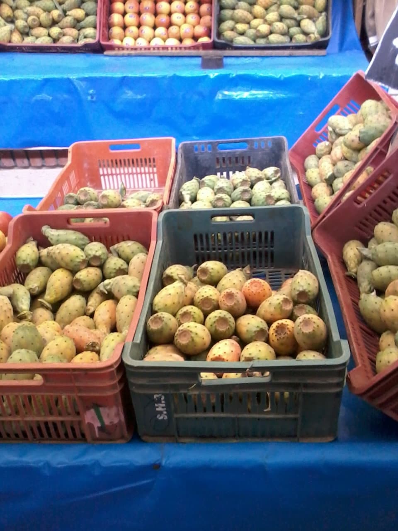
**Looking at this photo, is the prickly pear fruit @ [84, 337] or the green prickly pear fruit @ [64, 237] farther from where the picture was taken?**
The green prickly pear fruit, it's more distant.

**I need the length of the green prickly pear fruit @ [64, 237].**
I'd guess 0.10 metres.

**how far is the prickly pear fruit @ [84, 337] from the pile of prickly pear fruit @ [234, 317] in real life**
Somewhere around 0.26 metres.

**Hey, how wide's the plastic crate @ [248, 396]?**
Just about 0.35 metres.

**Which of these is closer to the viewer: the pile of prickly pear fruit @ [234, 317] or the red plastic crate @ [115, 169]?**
Closer: the pile of prickly pear fruit

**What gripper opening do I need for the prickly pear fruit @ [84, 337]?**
0.04 metres wide.

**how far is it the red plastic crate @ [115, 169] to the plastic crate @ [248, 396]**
Around 0.96 metres, point to point.

